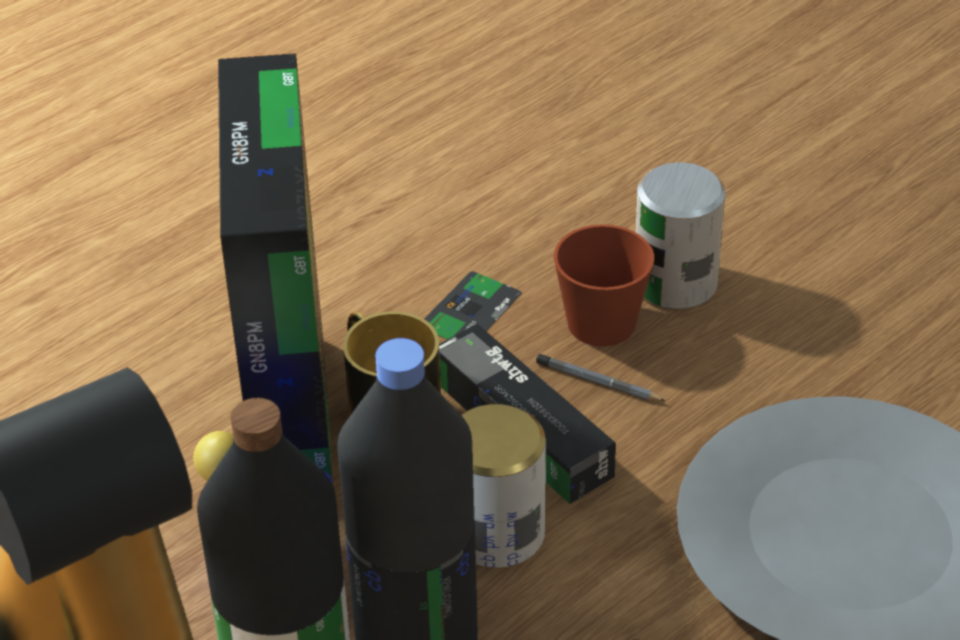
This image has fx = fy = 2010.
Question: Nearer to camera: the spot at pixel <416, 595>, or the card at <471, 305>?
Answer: The spot at pixel <416, 595>.

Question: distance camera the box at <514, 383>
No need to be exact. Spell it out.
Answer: One hundred sixty-two centimetres.

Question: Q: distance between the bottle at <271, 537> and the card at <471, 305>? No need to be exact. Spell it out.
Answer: Fifty-five centimetres.

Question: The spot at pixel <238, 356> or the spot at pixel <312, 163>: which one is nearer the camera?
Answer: The spot at pixel <238, 356>.

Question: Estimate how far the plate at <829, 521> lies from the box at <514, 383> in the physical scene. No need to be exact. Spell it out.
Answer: Twenty-seven centimetres.

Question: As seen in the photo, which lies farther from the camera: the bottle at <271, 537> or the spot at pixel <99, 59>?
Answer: The spot at pixel <99, 59>.

